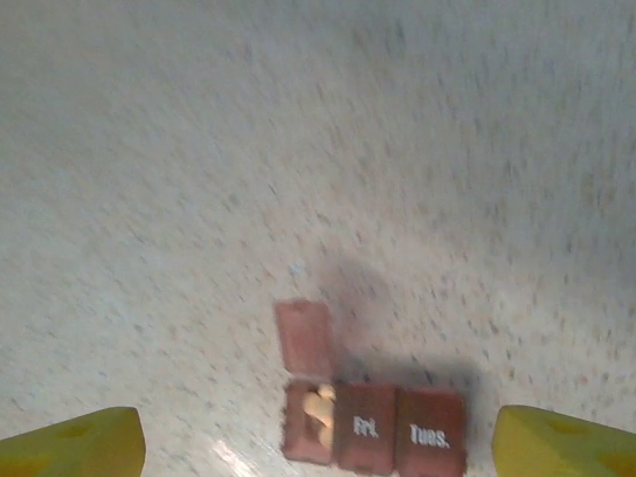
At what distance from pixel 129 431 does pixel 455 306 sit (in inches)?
6.86

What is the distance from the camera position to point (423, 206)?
0.796ft

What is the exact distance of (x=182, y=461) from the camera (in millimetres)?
258

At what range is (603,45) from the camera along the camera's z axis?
22.8 cm

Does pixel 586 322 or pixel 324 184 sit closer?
pixel 586 322

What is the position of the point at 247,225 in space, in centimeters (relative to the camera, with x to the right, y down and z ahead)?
(-4.3, -0.8, 28.1)

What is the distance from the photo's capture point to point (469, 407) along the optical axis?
21.1 cm

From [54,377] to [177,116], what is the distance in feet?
0.663

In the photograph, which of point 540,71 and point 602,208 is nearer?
point 602,208

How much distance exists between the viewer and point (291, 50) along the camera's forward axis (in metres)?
0.300

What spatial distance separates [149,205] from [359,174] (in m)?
0.151

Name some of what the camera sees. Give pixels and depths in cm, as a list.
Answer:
- end lid (304, 337): 21.5 cm

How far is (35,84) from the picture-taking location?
0.398m

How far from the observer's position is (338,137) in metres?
0.272

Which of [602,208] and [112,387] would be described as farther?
[112,387]

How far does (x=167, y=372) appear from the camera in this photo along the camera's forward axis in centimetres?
27.7

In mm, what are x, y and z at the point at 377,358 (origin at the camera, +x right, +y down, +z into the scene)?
(30, 61, 232)

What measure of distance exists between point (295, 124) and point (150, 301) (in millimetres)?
147
